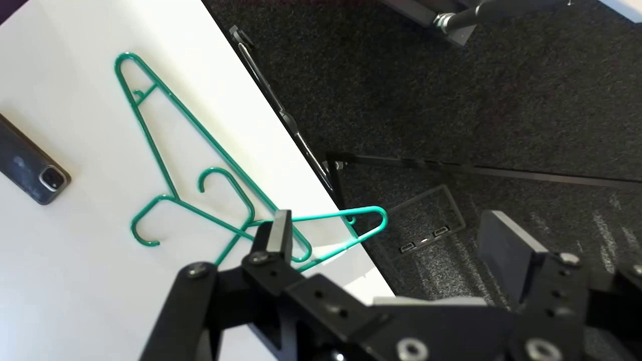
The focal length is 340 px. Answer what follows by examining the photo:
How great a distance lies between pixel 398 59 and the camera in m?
1.18

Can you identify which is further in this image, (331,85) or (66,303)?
(331,85)

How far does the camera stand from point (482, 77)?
1192 millimetres

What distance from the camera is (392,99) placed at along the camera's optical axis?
1226 millimetres

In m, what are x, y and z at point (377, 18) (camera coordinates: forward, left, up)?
(1.146, -0.205, 0.539)

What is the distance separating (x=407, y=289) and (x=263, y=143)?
1177mm

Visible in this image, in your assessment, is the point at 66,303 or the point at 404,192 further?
the point at 404,192

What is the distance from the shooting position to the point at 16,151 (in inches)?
21.32

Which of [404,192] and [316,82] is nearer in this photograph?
[316,82]

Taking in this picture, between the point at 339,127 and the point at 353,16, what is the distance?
0.37 meters

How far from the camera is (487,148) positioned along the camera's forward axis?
126.8cm

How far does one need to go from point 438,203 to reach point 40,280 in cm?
121.8

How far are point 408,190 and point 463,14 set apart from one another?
64.5cm

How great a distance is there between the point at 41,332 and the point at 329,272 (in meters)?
0.58

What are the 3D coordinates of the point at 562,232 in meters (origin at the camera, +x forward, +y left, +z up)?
(1.361, -0.975, -0.210)

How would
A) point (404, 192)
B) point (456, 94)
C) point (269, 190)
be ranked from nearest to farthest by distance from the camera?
point (269, 190) → point (456, 94) → point (404, 192)

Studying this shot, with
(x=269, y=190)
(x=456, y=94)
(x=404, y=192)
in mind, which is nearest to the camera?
(x=269, y=190)

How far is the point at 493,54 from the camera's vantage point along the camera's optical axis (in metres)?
1.17

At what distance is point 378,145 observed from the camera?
1.28 m

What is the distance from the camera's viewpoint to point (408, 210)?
1.36 meters

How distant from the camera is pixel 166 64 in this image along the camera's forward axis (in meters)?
0.50

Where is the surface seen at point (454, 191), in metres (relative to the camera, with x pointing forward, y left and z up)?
(1.325, -0.533, -0.043)

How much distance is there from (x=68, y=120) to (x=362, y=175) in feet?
3.18
